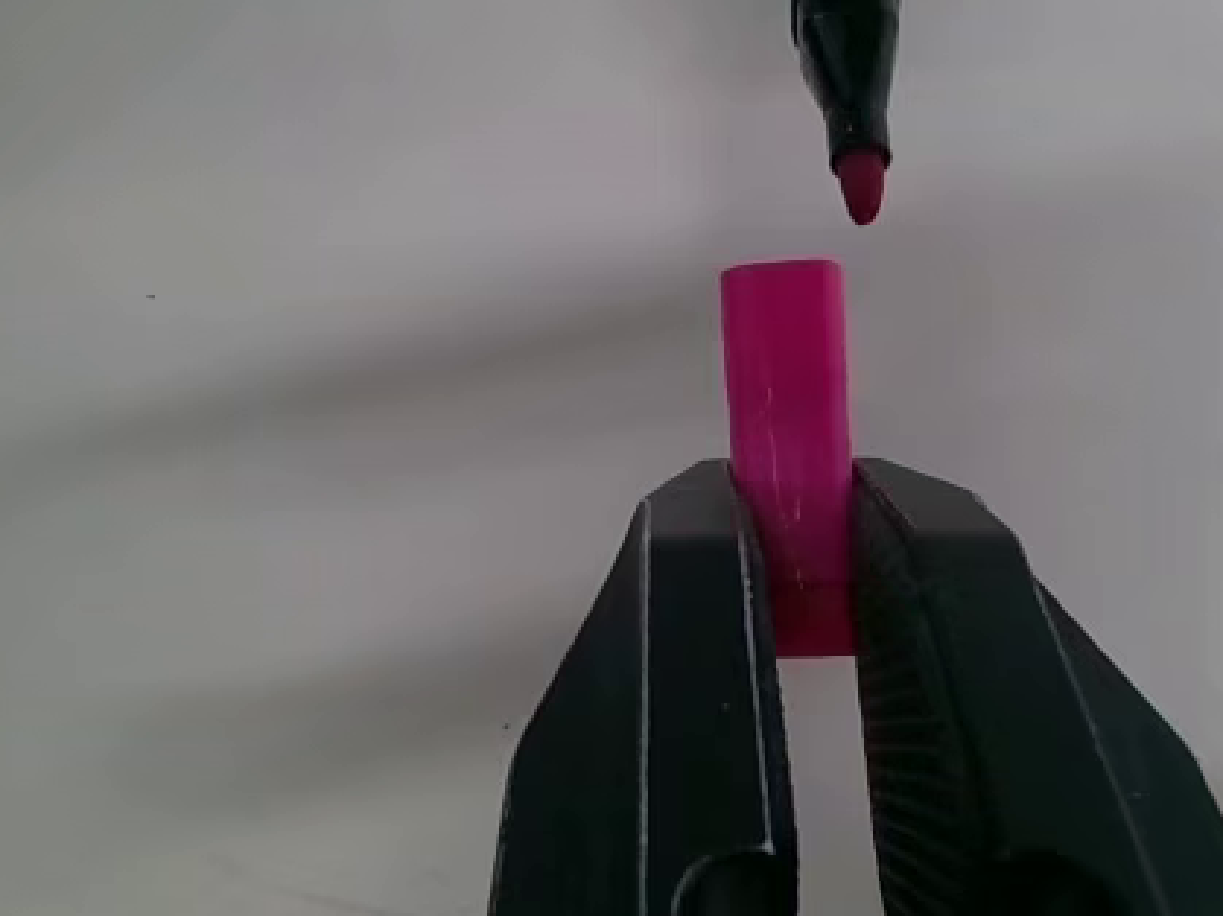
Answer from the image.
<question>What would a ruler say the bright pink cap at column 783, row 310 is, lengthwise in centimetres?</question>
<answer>~3.3cm</answer>
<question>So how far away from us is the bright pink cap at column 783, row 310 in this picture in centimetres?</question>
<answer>~9.7cm</answer>
